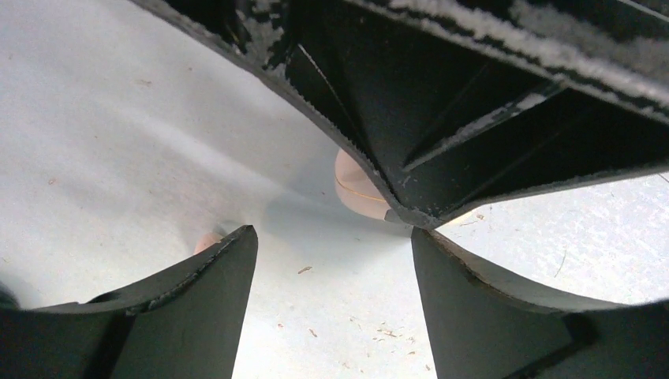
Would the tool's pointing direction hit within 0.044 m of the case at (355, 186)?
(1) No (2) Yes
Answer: (2)
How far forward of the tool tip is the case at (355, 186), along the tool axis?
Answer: 0.012 m.
